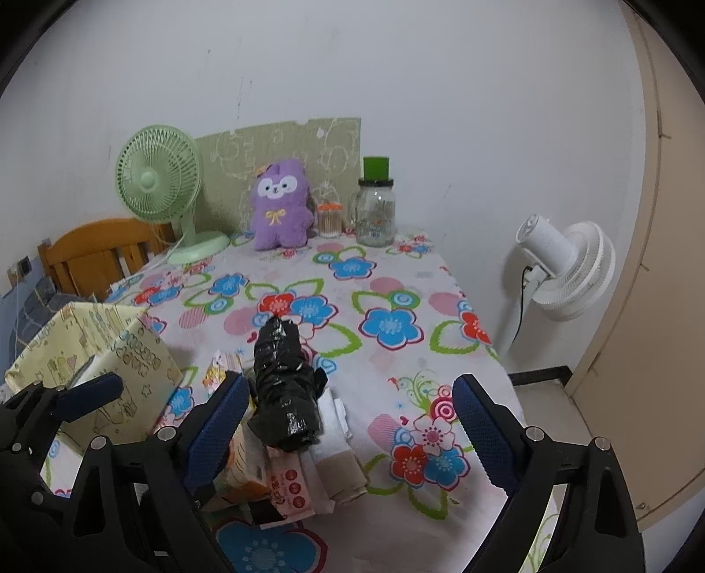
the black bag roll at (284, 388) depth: 17.2 centimetres
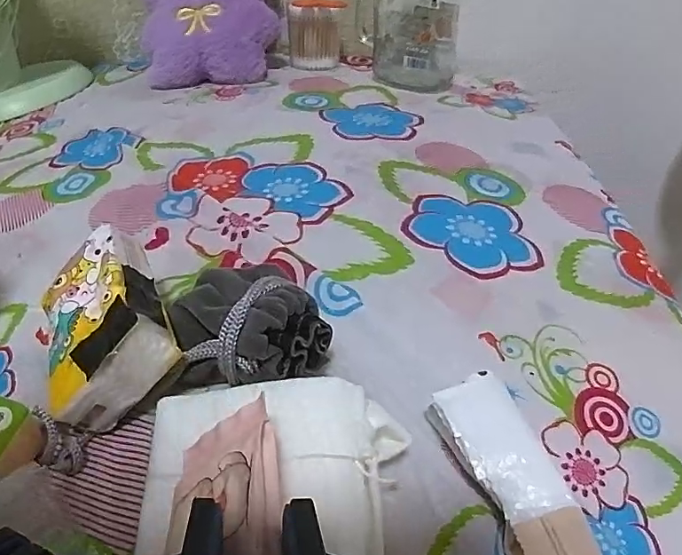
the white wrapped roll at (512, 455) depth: 16.4 centimetres
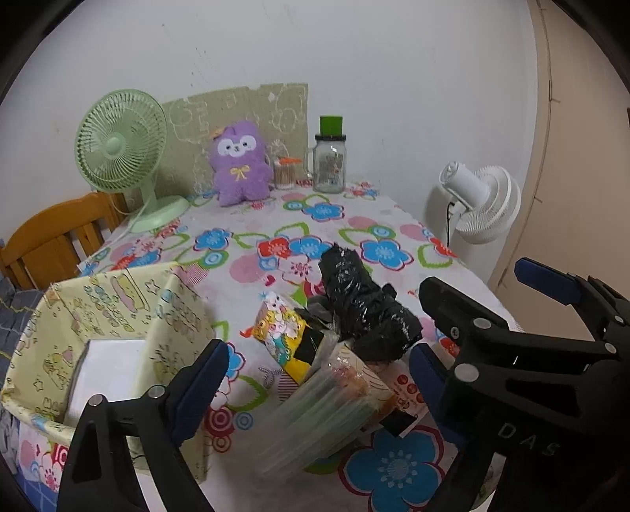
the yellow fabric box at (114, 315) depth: 17.6 centimetres
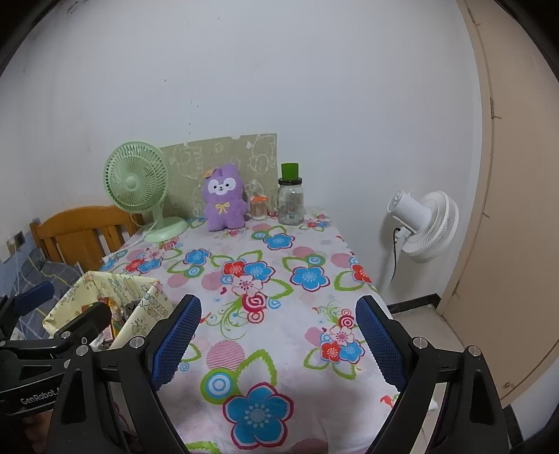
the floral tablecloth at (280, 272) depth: 45.3 centimetres
